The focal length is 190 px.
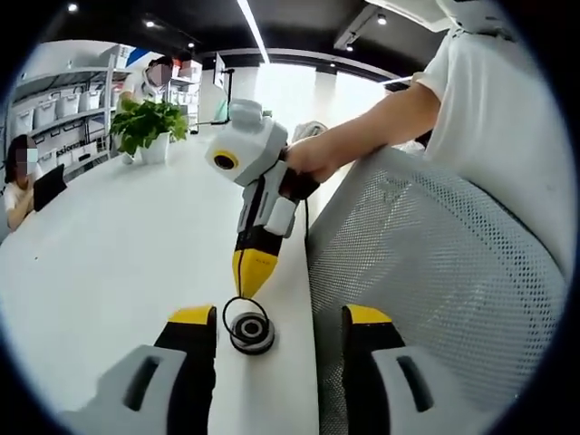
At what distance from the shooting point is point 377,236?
204 millimetres

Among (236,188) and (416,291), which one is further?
(236,188)

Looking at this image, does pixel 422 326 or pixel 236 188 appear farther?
pixel 236 188

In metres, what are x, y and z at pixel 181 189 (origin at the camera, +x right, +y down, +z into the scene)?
(-0.273, -0.078, 0.443)

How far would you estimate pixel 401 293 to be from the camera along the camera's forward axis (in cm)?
14.8

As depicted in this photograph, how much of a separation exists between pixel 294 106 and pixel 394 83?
11.083ft

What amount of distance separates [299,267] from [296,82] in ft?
19.47

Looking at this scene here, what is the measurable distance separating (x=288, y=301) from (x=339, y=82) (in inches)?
245.57

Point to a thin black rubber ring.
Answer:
(235, 312)

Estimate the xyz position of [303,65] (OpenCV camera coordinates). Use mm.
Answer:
(499, -4545, 4272)

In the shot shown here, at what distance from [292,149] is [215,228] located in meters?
0.19

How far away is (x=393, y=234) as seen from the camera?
18.4 cm

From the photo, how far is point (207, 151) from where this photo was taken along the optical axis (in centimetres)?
18.5

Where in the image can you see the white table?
[109,253]

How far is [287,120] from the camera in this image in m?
5.09

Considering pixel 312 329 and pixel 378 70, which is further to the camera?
pixel 378 70

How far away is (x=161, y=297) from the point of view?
7.18 inches

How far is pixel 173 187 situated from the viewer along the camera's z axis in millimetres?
456

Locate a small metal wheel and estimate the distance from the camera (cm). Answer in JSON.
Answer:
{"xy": [253, 333], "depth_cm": 15.3}

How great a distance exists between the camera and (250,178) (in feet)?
0.70
